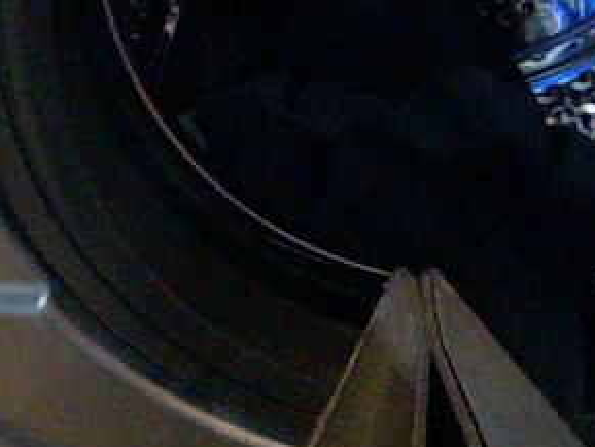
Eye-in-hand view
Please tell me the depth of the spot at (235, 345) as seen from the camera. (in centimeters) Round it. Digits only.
29
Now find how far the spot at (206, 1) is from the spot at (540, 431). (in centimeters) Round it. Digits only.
62
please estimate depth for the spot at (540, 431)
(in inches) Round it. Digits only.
3
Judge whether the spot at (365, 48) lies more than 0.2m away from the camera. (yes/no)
Yes.
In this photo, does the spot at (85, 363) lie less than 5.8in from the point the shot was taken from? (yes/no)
No.
